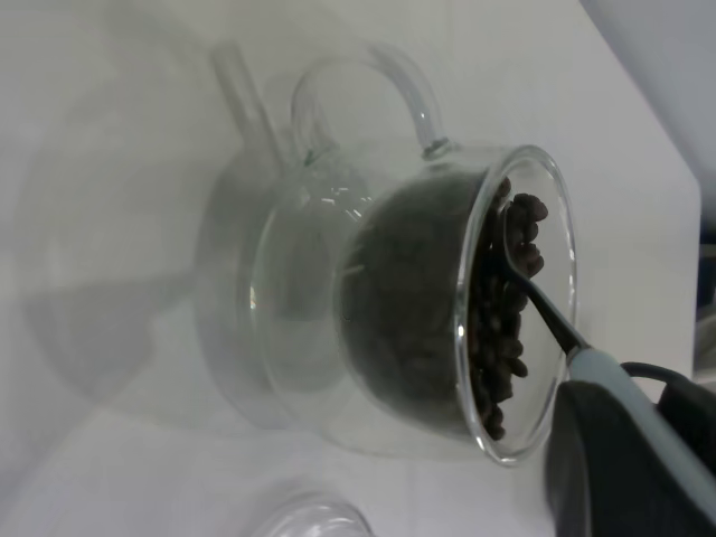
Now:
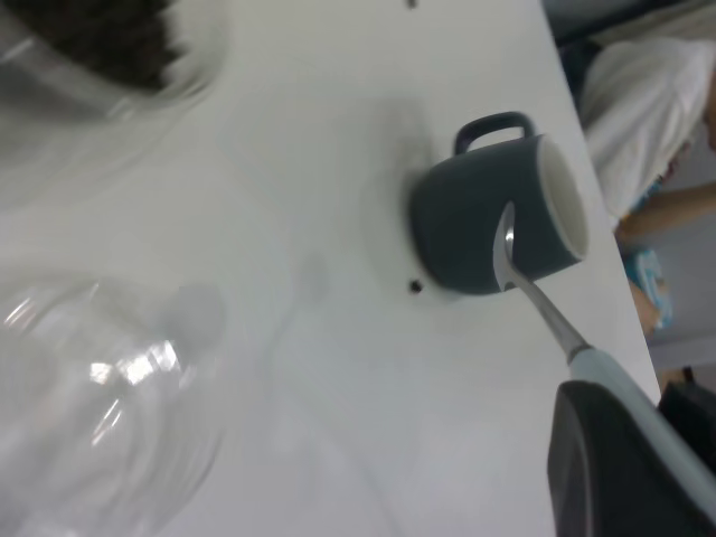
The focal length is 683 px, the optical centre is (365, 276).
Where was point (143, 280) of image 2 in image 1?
[356, 498]
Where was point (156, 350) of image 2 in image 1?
out of view
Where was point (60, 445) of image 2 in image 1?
out of view
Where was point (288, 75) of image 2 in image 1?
hidden
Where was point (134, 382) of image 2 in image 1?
out of view
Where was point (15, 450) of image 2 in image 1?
out of view
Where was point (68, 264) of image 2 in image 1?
[315, 481]
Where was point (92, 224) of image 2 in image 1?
[339, 442]
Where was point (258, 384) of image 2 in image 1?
out of view
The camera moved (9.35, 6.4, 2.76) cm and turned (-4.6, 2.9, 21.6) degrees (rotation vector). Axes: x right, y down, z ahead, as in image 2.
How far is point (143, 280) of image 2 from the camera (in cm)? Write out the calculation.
Match in image 1: (356, 498)
Lens distortion: small
Corrected for the turn = (356, 498) rotated by (4.6, -2.9, -21.6) degrees = (393, 434)
Disparity in x = 393 - 143 = 250 px
Pixels from centre = 393 - 365 = 28 px
Depth = (focal length * move right - pixels from centre * move ahead) / disparity = (683 * 9.35 - 28 * 2.76) / 250 = (6386.05 - 77.28) / 250 = 6308.77 / 250 = 25.2 cm
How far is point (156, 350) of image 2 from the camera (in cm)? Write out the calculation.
Match in image 1: out of view, so can't triangulate
Estimated depth ~ 25.1 cm
